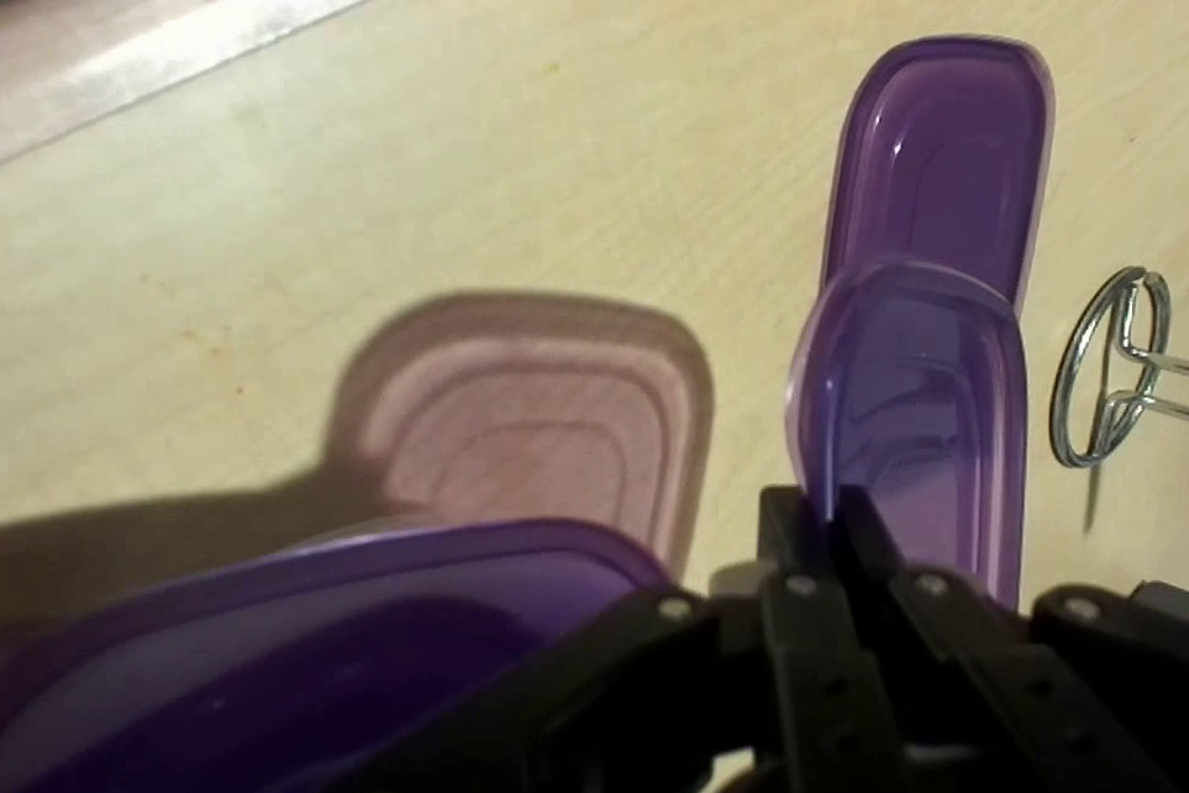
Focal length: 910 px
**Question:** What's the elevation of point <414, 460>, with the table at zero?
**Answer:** 0mm

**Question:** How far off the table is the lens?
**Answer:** 249mm

